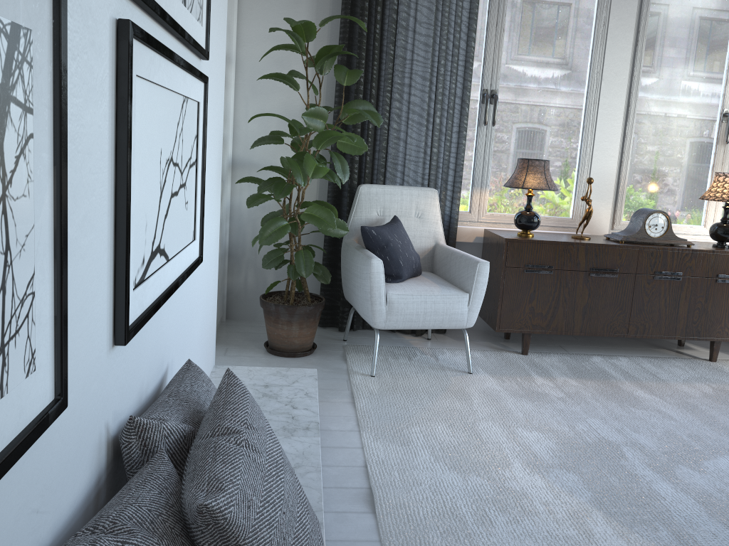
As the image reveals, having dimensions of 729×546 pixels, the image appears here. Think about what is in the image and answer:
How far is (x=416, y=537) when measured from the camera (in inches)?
64.3

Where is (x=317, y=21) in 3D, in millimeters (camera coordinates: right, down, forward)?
(-248, -1202, 3348)

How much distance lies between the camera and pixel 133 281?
108 cm

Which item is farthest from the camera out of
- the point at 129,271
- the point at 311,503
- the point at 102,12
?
the point at 311,503

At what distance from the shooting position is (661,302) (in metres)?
3.24

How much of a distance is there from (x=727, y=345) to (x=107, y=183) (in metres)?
3.83

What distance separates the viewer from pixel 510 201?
362 cm

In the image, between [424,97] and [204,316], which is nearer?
[204,316]

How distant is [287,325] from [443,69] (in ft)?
5.09

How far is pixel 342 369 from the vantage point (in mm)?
2873

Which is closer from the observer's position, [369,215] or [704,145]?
[369,215]

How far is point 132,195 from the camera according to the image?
1.04 metres

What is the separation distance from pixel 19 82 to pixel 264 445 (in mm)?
738

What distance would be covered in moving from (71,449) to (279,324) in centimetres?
207

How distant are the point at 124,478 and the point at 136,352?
229mm

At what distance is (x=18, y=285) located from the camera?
647mm

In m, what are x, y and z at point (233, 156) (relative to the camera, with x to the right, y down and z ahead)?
(-0.71, -0.49, 3.42)

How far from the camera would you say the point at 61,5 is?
0.71 metres

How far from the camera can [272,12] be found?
10.9ft

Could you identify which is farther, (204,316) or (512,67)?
(512,67)

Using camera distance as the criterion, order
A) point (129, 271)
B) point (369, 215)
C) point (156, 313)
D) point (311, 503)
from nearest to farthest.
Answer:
point (129, 271) → point (156, 313) → point (311, 503) → point (369, 215)

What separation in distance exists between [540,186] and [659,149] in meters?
1.04

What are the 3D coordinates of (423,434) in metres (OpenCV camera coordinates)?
(0.21, 0.67, 2.25)
